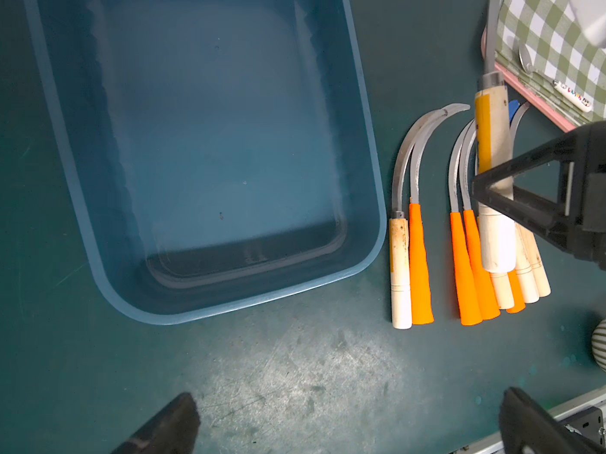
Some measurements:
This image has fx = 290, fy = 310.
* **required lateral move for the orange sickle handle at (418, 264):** right
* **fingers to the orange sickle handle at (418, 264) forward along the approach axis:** 26.0 centimeters
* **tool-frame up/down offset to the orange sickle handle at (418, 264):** 9.1 centimeters down
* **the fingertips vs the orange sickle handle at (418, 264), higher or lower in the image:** lower
